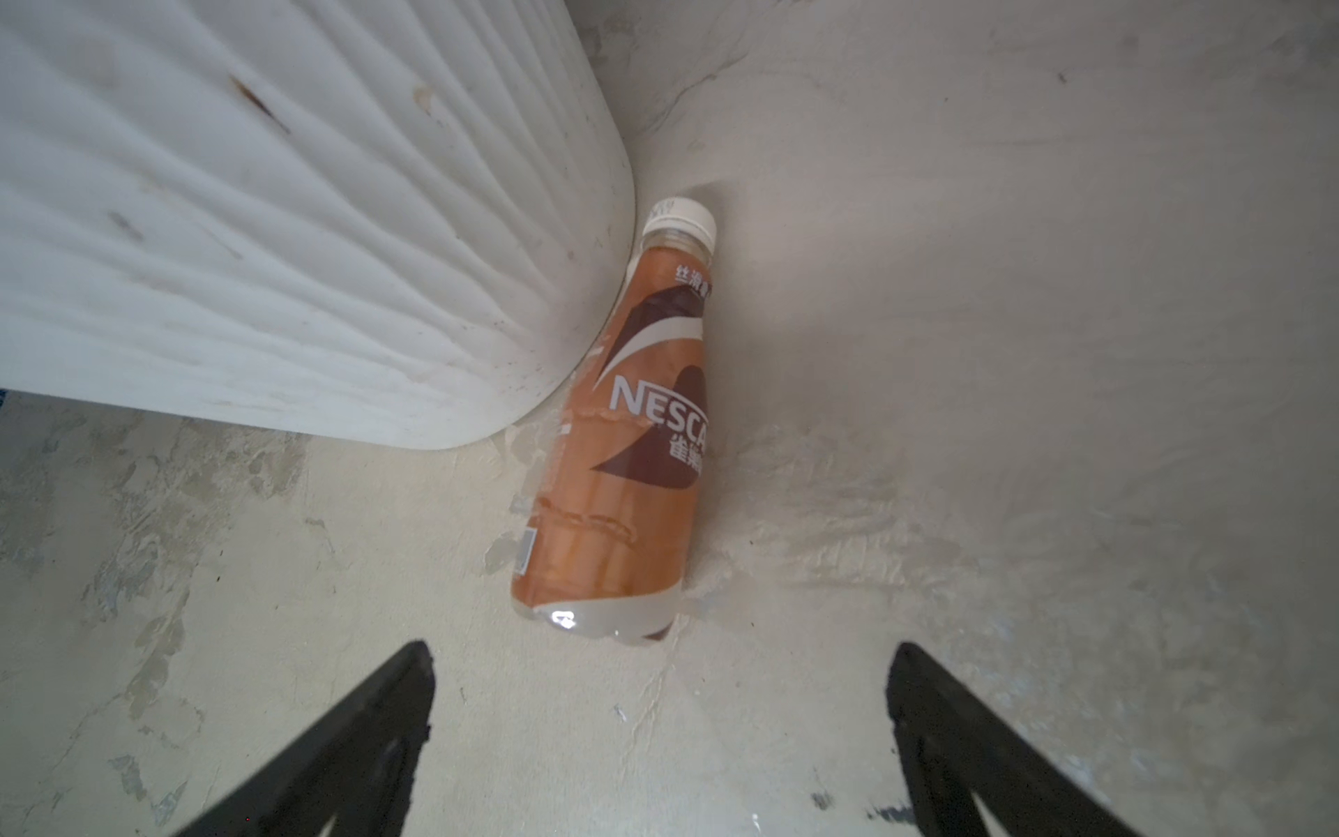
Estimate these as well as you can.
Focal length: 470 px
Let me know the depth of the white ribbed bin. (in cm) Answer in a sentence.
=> It's roughly 10.8 cm from the lens.
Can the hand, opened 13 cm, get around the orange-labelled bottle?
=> yes
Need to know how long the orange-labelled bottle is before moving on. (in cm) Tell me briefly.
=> Around 16.0 cm long.
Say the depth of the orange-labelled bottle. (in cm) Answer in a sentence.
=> The camera is 13.9 cm from the orange-labelled bottle.
